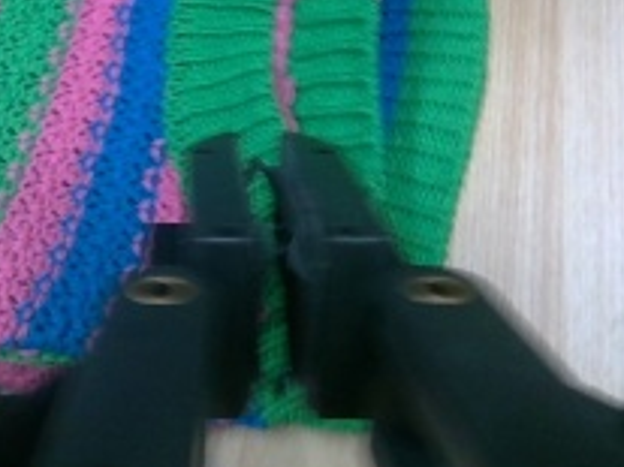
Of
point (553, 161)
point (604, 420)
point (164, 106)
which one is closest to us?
point (604, 420)

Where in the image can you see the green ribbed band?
[251, 34]

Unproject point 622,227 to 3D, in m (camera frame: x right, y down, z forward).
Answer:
(0.058, -0.001, 0.135)

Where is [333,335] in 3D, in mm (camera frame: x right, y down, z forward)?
(2, 13, 83)

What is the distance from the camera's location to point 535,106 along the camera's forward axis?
0.144m

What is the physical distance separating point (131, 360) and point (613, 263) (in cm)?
10.0

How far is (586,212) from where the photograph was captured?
0.446 feet

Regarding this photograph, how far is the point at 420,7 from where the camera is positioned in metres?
0.141

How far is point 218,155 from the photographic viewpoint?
0.103 m

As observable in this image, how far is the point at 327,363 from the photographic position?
0.084 m

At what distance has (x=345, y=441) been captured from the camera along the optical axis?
12.2cm

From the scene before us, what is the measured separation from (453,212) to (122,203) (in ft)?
0.198

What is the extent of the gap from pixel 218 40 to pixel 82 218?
0.045m

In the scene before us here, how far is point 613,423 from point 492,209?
77 mm

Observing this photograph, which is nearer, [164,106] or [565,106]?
[164,106]

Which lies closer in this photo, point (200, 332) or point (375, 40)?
point (200, 332)

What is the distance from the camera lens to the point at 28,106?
0.375 ft

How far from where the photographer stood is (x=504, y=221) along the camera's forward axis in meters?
0.136
